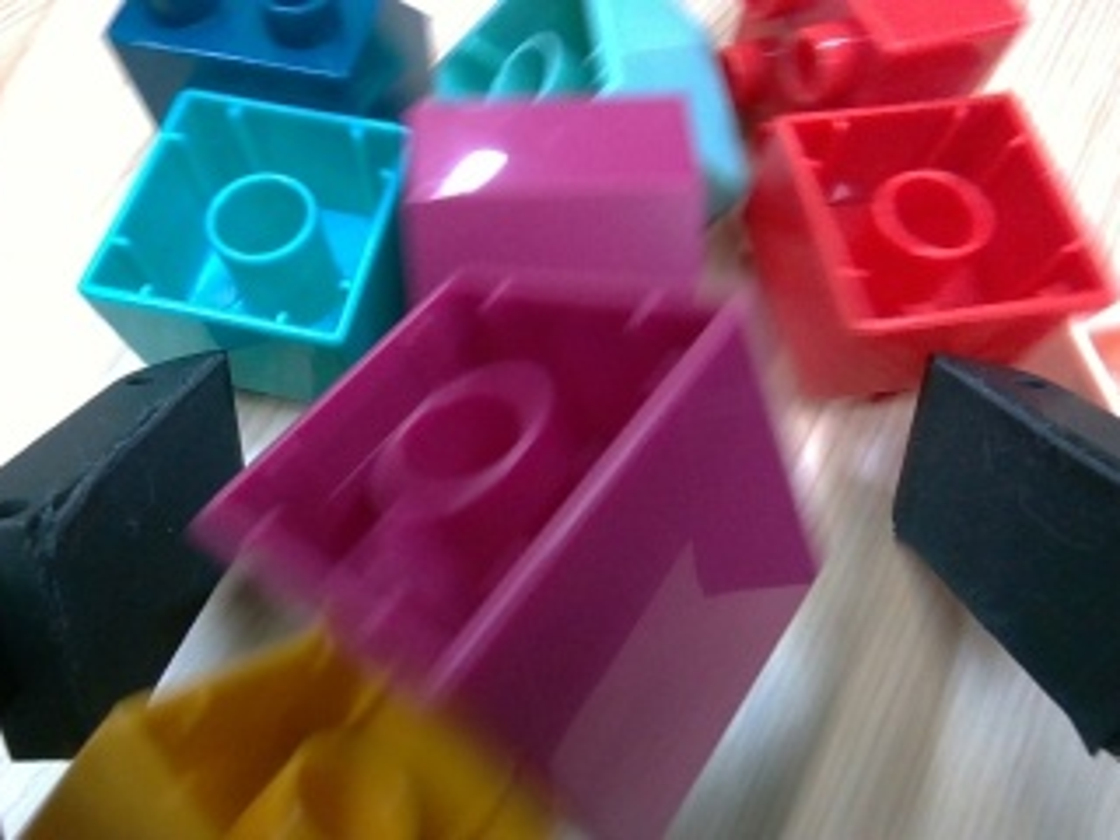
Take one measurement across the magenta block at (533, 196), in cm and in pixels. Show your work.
True span: about 2.9 cm
Endpoints: (402, 202), (700, 190)
Span in pixels = sqrt((700 - 402)^2 + (202 - 190)^2) = 298 px
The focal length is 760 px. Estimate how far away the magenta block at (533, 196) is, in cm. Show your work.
Depth = focal length * true span / span in pixels = 760 * 2.9 / 298 = 7.4 cm
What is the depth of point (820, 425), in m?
0.104
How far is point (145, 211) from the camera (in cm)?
8.4
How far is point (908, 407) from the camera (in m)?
0.106
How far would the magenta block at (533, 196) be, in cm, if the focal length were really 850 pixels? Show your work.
Depth = focal length * true span / span in pixels = 850 * 2.9 / 298 = 8.3 cm
